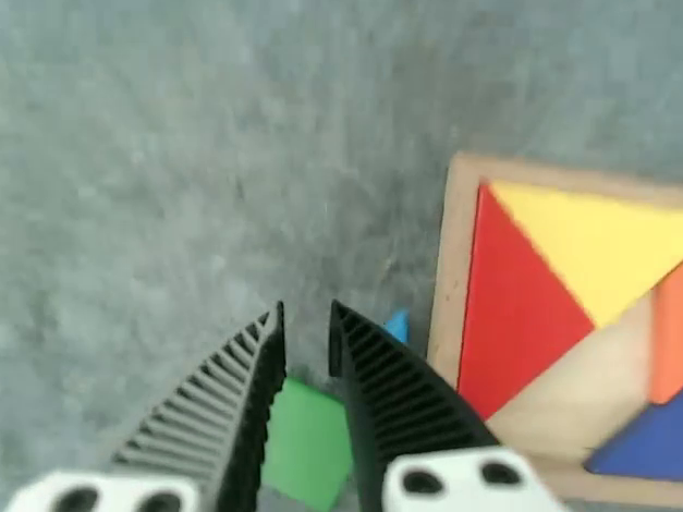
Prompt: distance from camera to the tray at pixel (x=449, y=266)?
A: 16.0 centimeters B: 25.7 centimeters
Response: A: 16.0 centimeters

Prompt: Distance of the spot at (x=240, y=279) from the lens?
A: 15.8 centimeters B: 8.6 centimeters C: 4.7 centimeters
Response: A: 15.8 centimeters

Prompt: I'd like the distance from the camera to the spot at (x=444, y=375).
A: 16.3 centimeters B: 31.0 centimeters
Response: A: 16.3 centimeters

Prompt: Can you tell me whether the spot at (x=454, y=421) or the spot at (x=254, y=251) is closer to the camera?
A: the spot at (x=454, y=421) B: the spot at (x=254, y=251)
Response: A: the spot at (x=454, y=421)

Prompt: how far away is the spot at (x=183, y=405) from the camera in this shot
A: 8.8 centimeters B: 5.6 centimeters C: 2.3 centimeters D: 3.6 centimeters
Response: A: 8.8 centimeters

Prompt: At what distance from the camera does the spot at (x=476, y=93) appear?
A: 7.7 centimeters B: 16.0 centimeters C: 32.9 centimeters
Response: B: 16.0 centimeters

